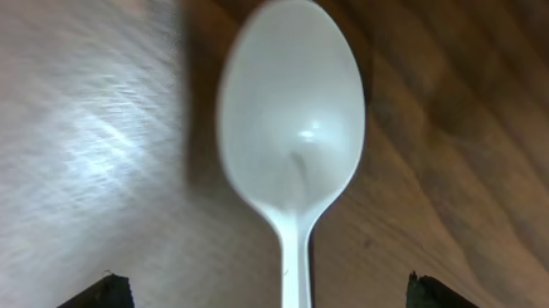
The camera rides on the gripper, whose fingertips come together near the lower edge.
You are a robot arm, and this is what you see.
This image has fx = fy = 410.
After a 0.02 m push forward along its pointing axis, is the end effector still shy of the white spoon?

Yep.

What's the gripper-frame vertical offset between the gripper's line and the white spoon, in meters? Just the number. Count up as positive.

0.04

